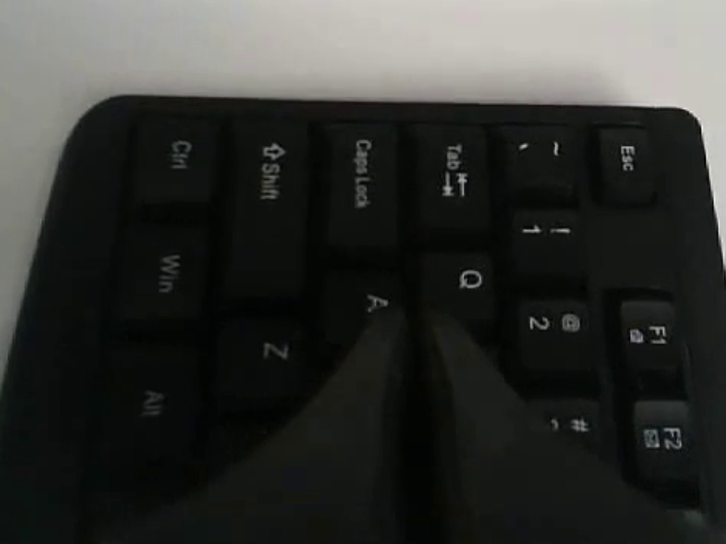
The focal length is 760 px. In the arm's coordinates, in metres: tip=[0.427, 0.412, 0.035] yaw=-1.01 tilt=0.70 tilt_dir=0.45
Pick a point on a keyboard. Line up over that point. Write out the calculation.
Keyboard: pixel (225, 239)
Going straight down, the gripper lands at: (388, 415)
Error right in the image ≈ -0.035 m
Error up in the image ≈ 0.033 m
Image right, in the arm's axes = (cos(yaw), sin(yaw)) = (cos(-1.01), sin(-1.01)) = (0.532, -0.847)
Image up, in the arm's axes = (-sin(yaw), cos(yaw)) = (0.847, 0.532)
Move = error right · image right + error up · image up = -0.035 · (0.532, -0.847) + 0.033 · (0.847, 0.532) = (0.009, 0.047) m
New position = tip + move = (0.427, 0.412) + (0.009, 0.047) = (0.436, 0.459) m
Distance to move = √(0.009² + 0.047²) = 0.048 m
Lined up to begin with (within 0.02 m)? 0.048 ≥ 0.02, so no
